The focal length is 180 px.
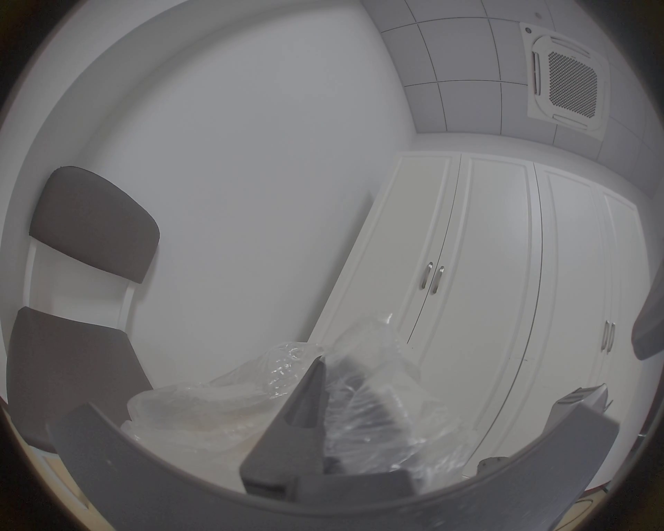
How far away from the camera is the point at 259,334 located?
0.828 meters

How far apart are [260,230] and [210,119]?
0.463 m

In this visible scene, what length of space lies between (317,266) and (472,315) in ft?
2.578

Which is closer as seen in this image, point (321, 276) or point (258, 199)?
point (258, 199)

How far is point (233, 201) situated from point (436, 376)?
3.076ft

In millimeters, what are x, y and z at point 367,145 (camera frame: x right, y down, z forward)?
(248, -833, 1078)

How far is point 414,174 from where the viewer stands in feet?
2.756

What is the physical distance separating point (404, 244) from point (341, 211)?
473 millimetres

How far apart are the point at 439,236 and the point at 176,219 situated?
3.156 feet

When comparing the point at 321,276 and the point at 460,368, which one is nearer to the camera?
the point at 460,368

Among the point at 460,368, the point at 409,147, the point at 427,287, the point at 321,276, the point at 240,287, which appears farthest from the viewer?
the point at 409,147

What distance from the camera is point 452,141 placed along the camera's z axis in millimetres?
1365

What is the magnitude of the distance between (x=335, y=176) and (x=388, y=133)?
0.805m

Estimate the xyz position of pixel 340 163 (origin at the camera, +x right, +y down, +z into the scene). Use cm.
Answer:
(4.7, -58.6, 93.3)

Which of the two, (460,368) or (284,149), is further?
(284,149)

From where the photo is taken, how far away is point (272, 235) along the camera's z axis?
751 millimetres

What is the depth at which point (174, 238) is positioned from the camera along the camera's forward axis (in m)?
0.459

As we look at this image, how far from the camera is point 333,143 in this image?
2.813 ft

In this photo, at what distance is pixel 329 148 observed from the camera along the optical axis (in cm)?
84.3

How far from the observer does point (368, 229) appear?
86.3 centimetres

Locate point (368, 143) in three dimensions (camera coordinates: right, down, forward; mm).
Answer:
(250, -846, 1070)

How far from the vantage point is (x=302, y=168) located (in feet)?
2.507

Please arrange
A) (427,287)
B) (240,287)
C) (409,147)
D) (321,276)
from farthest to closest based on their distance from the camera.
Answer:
1. (409,147)
2. (321,276)
3. (240,287)
4. (427,287)
